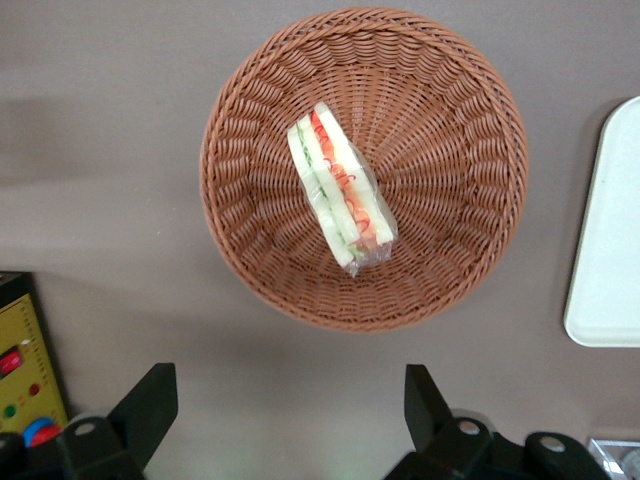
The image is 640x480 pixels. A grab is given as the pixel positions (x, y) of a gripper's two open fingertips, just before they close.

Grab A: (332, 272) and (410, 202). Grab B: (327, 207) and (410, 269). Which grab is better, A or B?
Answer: A

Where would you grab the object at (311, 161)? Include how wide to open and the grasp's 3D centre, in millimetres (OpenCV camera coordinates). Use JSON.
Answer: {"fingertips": [[306, 234], [401, 199]], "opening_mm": 80, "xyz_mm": [24, -22, 309]}

